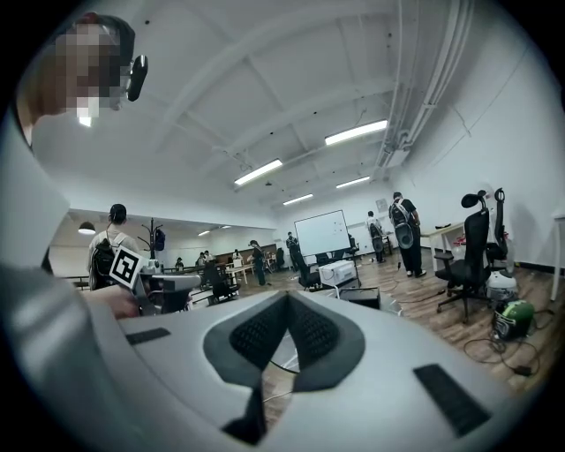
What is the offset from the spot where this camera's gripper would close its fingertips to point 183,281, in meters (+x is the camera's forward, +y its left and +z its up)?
(0.099, 0.193, -0.057)

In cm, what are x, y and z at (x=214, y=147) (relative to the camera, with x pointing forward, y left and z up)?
(194.3, 124.5, 131.1)

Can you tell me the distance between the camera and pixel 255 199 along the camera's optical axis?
17.663 feet

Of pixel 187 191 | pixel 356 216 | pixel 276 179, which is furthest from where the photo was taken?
pixel 356 216

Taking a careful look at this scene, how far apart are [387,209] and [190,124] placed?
7.063 m

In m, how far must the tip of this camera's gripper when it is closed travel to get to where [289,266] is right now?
5.734

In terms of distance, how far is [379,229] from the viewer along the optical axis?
3.816m

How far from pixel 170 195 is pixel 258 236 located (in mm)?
3527

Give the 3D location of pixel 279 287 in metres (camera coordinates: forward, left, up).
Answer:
(3.669, 0.229, -1.863)

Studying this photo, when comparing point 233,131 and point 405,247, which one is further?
point 233,131

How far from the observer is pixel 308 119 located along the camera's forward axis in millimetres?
2500

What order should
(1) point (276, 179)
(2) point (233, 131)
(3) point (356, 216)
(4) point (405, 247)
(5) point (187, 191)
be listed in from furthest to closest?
(3) point (356, 216)
(1) point (276, 179)
(5) point (187, 191)
(2) point (233, 131)
(4) point (405, 247)

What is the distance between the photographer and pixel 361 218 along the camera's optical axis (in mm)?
5247

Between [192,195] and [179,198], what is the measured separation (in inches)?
15.19

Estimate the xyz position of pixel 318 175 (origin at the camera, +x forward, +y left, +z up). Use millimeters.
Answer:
(4769, -1168, 1834)

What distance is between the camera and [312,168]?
4280 millimetres

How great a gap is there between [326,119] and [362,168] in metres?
2.873

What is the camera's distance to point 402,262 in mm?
2926

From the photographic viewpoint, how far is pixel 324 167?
4.337 metres

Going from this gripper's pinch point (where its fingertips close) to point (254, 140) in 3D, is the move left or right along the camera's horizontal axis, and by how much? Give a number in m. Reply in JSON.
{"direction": "left", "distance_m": 0.744}

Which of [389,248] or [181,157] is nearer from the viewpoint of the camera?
[181,157]

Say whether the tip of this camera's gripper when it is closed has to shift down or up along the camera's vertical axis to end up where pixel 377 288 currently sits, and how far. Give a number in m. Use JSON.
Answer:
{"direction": "down", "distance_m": 0.340}

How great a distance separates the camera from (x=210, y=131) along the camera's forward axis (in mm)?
2353

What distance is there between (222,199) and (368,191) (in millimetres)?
5817

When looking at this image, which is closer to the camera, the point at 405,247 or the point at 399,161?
the point at 405,247

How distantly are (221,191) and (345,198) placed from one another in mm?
4943

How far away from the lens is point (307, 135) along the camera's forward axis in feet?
9.716
